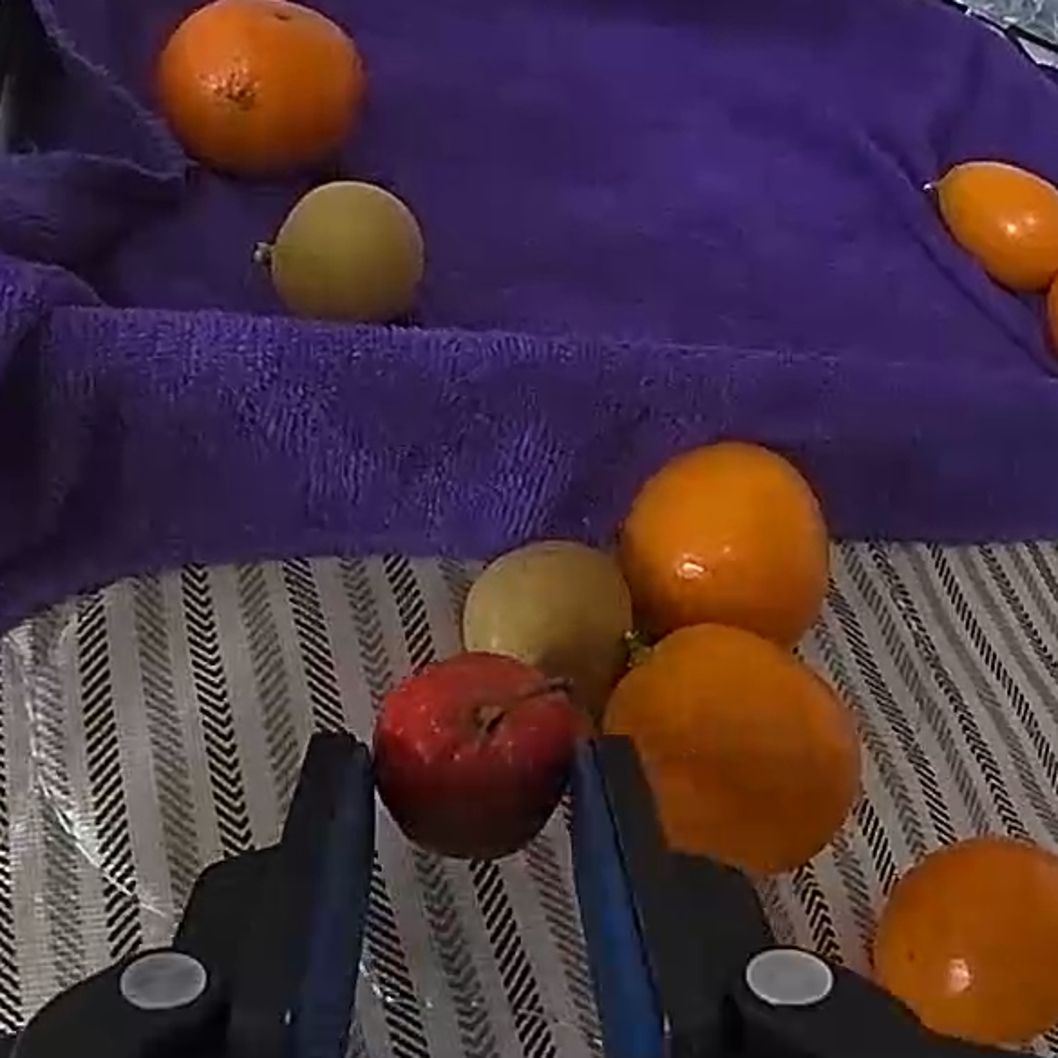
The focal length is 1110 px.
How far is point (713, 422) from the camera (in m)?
0.168
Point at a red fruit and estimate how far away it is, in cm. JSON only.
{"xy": [481, 735], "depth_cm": 11.5}
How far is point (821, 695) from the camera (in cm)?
13.9
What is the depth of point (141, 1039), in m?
0.068
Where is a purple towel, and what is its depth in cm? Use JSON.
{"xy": [662, 147], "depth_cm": 27.2}
